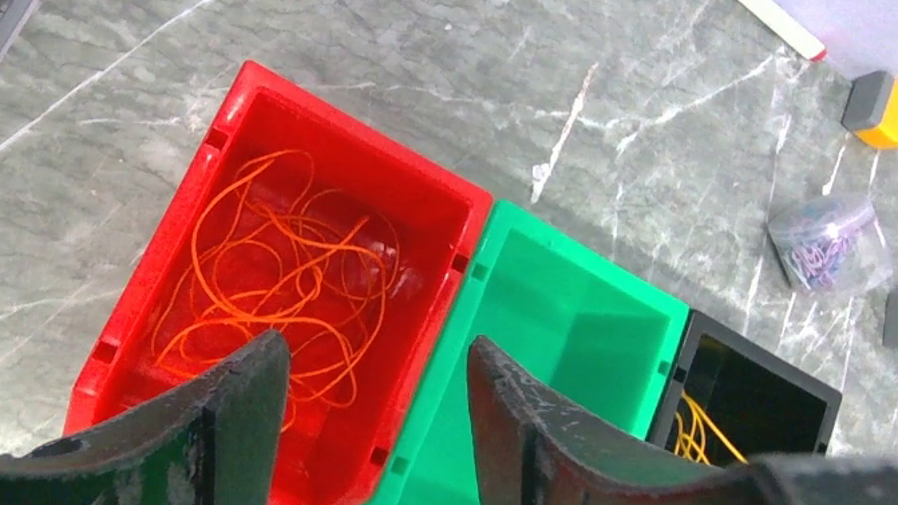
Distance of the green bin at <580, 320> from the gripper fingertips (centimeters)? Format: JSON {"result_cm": 23.0}
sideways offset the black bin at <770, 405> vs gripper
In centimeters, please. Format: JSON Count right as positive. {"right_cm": 22.9}
